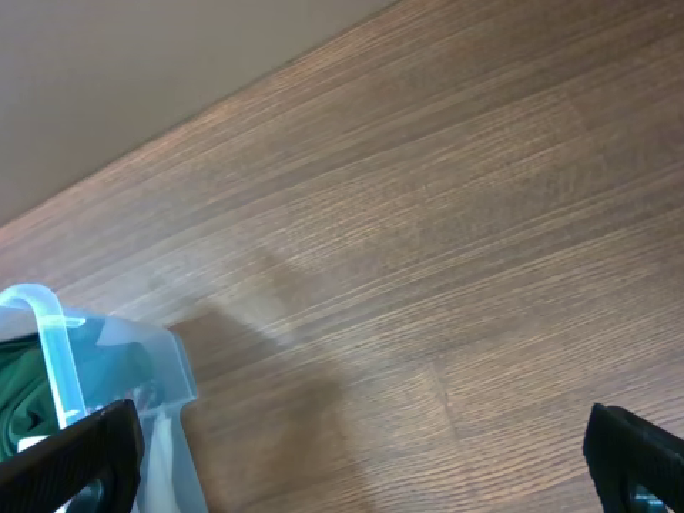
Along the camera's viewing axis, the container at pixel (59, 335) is 19 centimeters out.
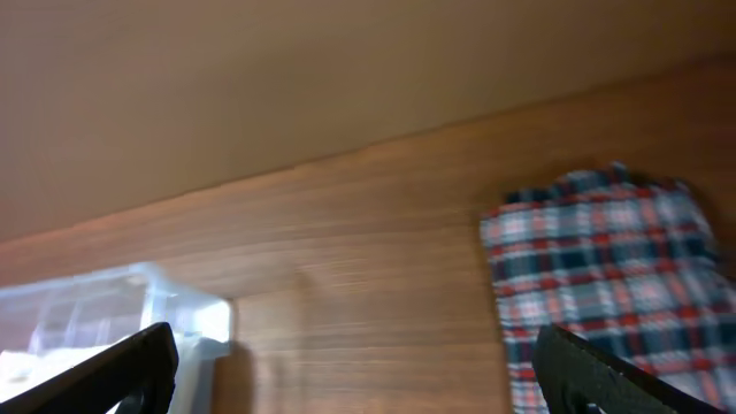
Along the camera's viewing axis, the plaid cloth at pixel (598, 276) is 30 centimeters out.
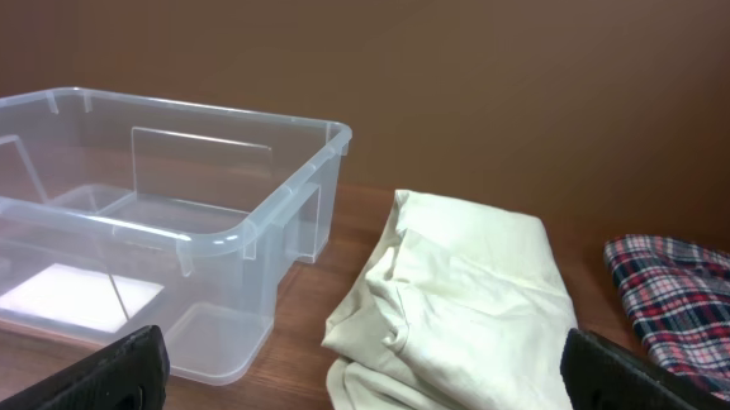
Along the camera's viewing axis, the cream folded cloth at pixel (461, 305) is 29 centimeters out.
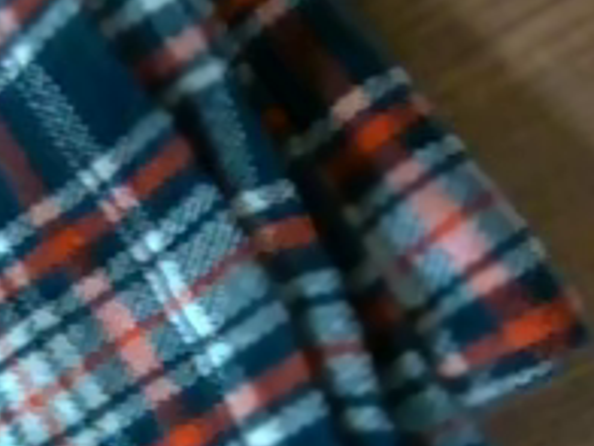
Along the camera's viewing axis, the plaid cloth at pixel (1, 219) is 16 centimeters out.
